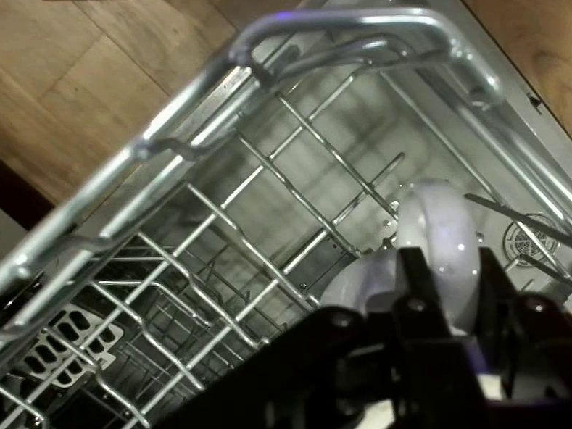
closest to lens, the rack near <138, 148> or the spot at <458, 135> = The rack near <138, 148>
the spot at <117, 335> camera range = 54.0 centimeters
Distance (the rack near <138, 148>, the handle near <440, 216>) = 9.0 centimeters
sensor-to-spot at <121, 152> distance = 13.2 centimeters
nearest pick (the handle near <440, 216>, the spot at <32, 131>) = The handle near <440, 216>
